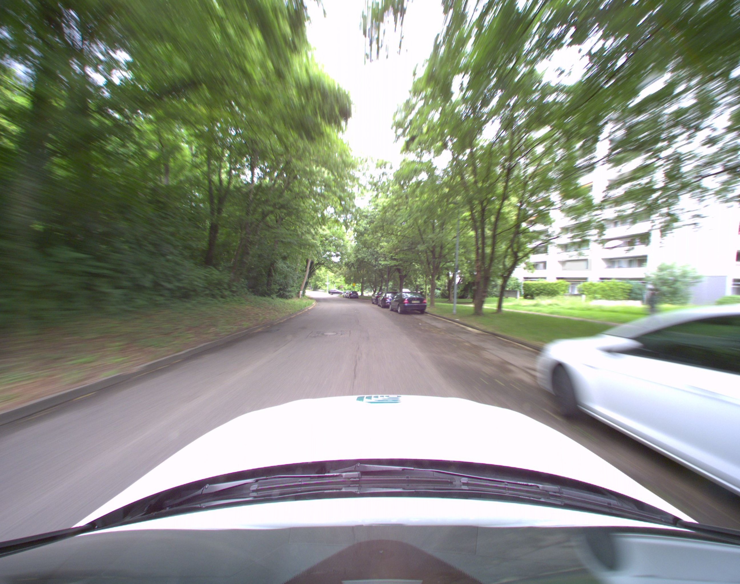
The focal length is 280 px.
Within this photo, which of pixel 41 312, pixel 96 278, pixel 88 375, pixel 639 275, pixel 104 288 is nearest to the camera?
pixel 88 375

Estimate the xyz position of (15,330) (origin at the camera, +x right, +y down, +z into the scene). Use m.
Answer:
(-6.38, 0.71, 4.92)

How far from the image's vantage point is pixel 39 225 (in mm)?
6073

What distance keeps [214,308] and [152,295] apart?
105 inches

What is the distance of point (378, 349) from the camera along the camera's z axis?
23.2ft

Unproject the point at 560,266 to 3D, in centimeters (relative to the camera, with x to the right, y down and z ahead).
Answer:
(2967, -384, 4429)

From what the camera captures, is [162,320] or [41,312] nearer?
[41,312]

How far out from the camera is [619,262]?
3706 centimetres

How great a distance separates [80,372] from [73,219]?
6861 millimetres

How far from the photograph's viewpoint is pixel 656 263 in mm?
31424

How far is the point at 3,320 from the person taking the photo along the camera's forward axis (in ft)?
15.5

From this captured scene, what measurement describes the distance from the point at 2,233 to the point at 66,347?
3.13m

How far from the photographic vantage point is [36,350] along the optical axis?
475 cm

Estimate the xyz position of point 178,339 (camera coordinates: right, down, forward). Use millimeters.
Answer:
(-5210, 1282, 7333)

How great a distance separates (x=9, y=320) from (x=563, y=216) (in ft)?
68.0

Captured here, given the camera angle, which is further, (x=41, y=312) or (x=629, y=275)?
(x=629, y=275)

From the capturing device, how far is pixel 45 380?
4.13 metres

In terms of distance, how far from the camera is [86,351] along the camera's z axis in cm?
533

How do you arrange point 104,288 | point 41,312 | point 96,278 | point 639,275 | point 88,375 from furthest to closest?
point 639,275
point 104,288
point 96,278
point 41,312
point 88,375

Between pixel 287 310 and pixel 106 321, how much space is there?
1283cm

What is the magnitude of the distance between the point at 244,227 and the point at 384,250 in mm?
11673

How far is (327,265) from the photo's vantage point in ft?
177

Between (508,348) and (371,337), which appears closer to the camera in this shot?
(508,348)
